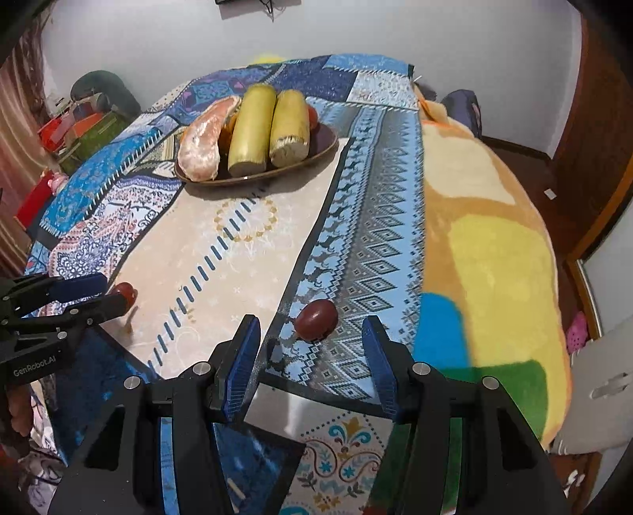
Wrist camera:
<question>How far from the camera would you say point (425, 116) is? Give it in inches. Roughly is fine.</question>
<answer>around 13in</answer>
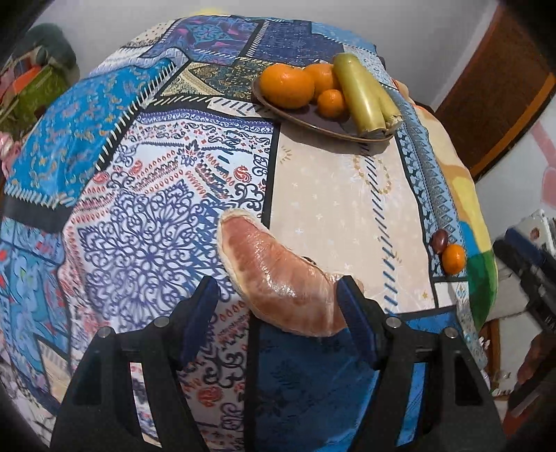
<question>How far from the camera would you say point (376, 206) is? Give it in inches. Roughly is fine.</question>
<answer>around 7in</answer>
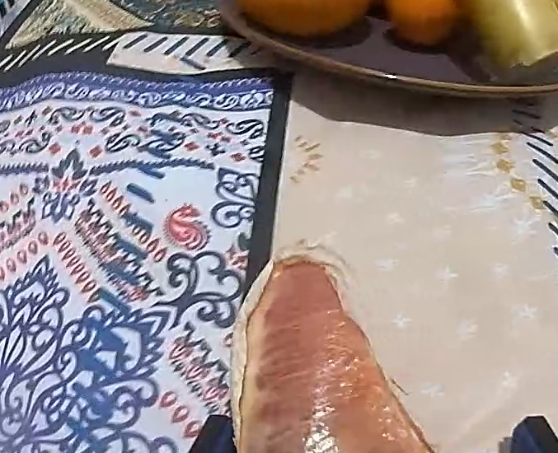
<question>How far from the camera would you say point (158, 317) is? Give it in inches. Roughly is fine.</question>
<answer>around 6in</answer>
